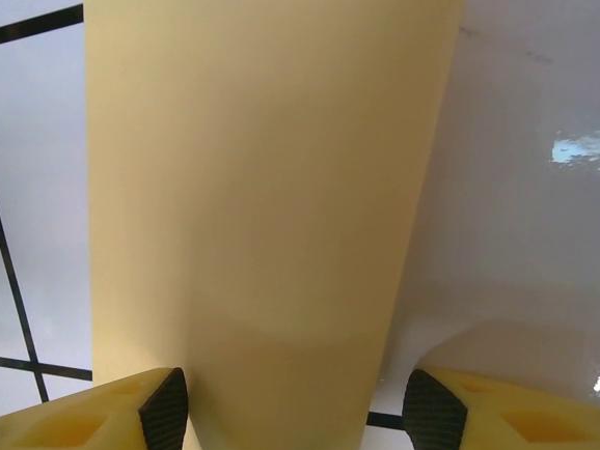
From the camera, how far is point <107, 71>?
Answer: 3.8 inches
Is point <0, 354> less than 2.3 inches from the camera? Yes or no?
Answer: No
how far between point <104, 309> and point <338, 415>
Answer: 2.8 inches
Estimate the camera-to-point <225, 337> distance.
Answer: 4.0 inches
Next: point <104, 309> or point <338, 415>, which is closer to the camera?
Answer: Point <338, 415>
